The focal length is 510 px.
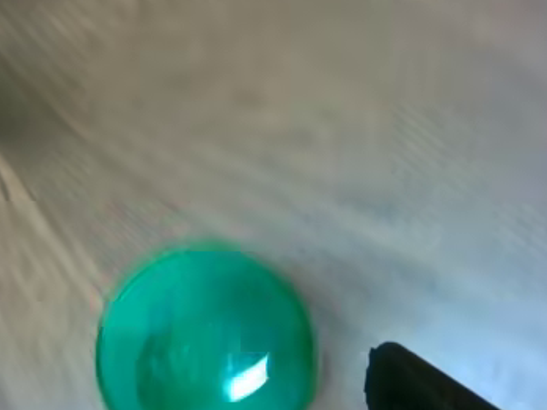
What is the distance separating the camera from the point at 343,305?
0.760 ft

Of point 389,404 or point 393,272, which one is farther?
point 393,272

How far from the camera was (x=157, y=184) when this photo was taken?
0.840 feet

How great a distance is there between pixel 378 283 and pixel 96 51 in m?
0.199

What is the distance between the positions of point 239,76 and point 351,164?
0.247 feet

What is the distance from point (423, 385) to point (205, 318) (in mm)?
78

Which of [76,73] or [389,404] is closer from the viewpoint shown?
[389,404]

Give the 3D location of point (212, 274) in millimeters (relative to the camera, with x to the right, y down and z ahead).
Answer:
(-18, 21, 153)

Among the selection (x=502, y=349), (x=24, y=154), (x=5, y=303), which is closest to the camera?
(x=502, y=349)

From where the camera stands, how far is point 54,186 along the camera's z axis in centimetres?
26.1

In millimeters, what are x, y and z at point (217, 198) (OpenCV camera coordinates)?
(-28, -3, 251)

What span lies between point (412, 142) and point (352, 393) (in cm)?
11.5

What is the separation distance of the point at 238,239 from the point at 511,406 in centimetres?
12.6

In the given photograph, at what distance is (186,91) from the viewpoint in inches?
10.63

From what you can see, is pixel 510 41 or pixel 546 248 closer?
pixel 546 248

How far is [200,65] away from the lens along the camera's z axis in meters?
0.274

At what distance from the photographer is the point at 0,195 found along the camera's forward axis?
26.3cm

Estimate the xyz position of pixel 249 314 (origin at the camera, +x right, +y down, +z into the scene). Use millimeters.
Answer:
(-7, 31, 148)

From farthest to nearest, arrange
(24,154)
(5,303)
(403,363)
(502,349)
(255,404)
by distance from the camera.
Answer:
(24,154)
(5,303)
(502,349)
(255,404)
(403,363)

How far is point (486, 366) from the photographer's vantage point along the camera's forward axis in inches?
8.68

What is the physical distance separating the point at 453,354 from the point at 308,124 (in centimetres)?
11.9

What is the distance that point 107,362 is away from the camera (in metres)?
0.147

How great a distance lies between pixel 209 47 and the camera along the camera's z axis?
0.907 ft
